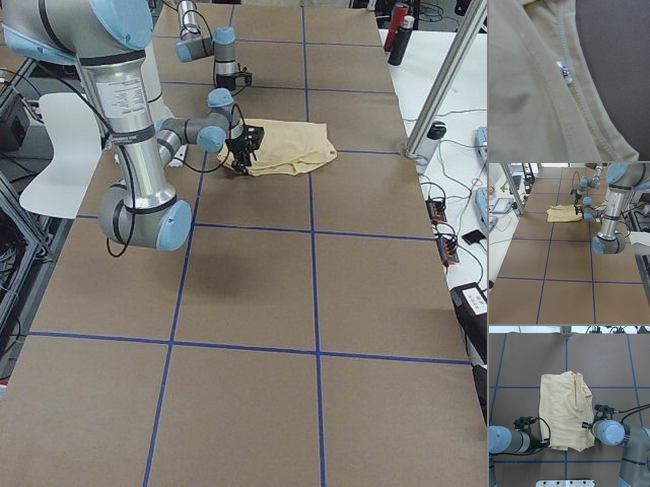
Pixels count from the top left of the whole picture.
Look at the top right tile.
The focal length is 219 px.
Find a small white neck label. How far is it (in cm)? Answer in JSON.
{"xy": [565, 71], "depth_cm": 18.2}
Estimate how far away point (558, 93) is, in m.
0.172
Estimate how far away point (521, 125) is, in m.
0.170
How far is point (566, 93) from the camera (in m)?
0.171
